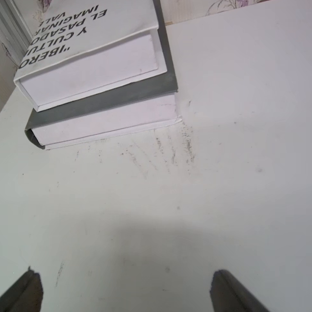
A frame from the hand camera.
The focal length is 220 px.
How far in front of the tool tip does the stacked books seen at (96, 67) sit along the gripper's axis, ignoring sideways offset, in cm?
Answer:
17.0 cm
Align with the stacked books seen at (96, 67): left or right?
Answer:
left
